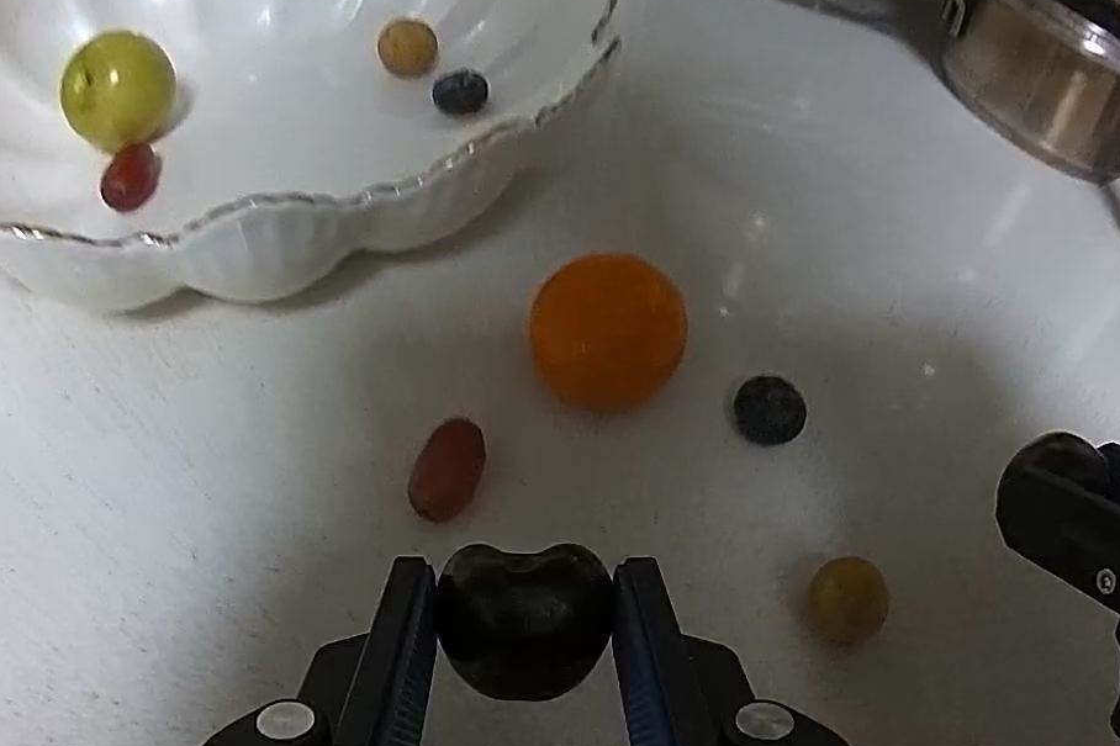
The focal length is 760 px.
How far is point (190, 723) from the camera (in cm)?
15.6
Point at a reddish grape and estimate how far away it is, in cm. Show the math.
Position in the image: (447, 469)
Edges: (426, 520), (472, 420)
Span in the image = √((472 − 426)² + (520 − 420)²) = 110 px
True span ≈ 2.9 cm
Depth = focal length × true span ÷ span in the image = 760 × 2.9 ÷ 110 = 20.0 cm
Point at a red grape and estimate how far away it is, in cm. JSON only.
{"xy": [128, 175], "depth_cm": 24.2}
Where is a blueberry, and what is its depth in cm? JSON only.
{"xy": [459, 93], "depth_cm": 28.5}
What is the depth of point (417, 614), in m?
0.103
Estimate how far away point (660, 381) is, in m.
0.212
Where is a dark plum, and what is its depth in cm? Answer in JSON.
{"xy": [527, 635], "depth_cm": 10.6}
